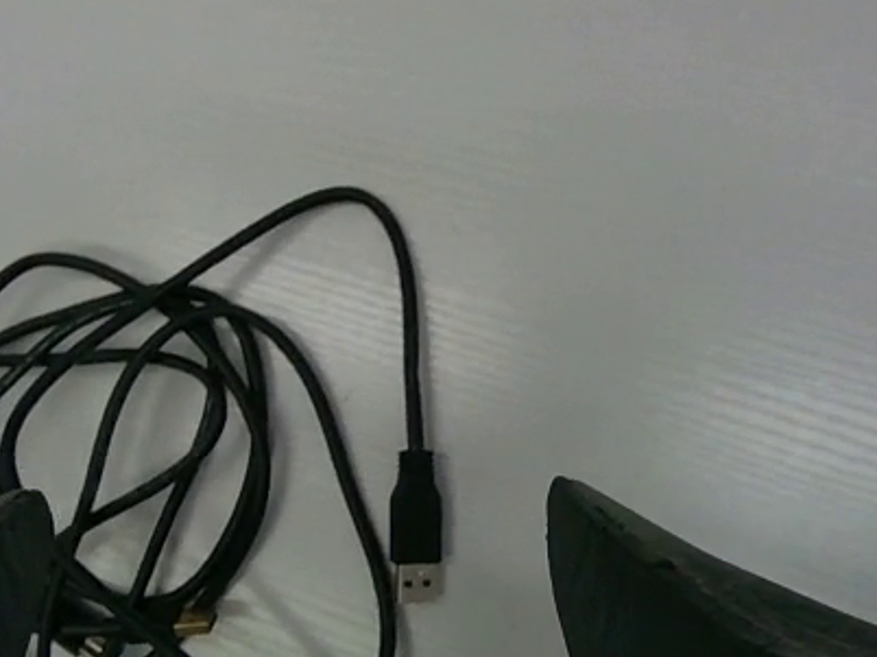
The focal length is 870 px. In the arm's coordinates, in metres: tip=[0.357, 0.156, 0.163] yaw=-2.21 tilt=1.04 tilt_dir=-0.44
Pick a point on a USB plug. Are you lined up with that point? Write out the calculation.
USB plug: pixel (417, 516)
Where the gripper would land if it went straight down: (449, 503)
Error right in the picture ≈ -0.008 m
Error up in the picture ≈ -0.004 m
Picture right, in the arm's axes = (cos(yaw), sin(yaw)) = (cos(-2.21), sin(-2.21)) = (-0.597, -0.803)
Picture up, in the arm's axes = (-sin(yaw), cos(yaw)) = (0.803, -0.597)
Move = error right * picture right + error up * picture up = -0.008 * (-0.597, -0.803) + (-0.004) * (0.803, -0.597) = (0.002, 0.009) m
Goal = tip + move = (0.357, 0.156) + (0.002, 0.009) = (0.359, 0.165) m
Distance to move = sqrt(0.002^2 + 0.009^2) = 0.009 m
Lined up (within 0.02 m)? 0.009 < 0.02, so yes
